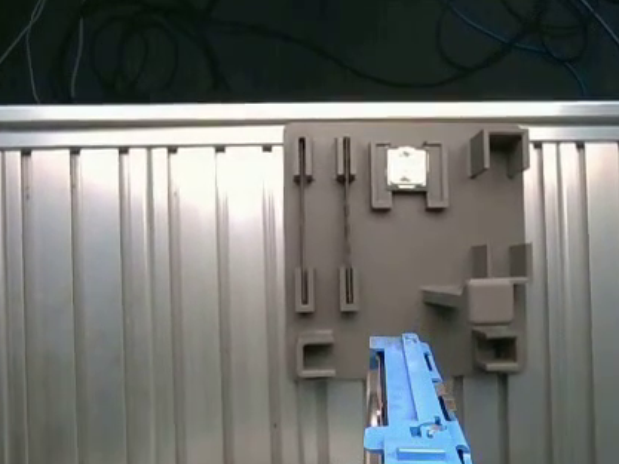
How far into the scene is the ribbed table @ (112, 347), counting from the camera?
A) 50 cm B) 76 cm
Answer:
A
Which is closest to the camera between the spot at pixel (410, 166) and the disk @ (411, 436)?
A) the disk @ (411, 436) B) the spot at pixel (410, 166)
Answer:
A
Distance of the spot at pixel (572, 285) from the lens?
A) 32 cm B) 50 cm
Answer:
B
Give me the depth of the spot at pixel (404, 212).
A) 80 cm B) 50 cm
Answer:
B
what is distance of the spot at pixel (259, 54) to the camera
A) 135 cm B) 249 cm
Answer:
A
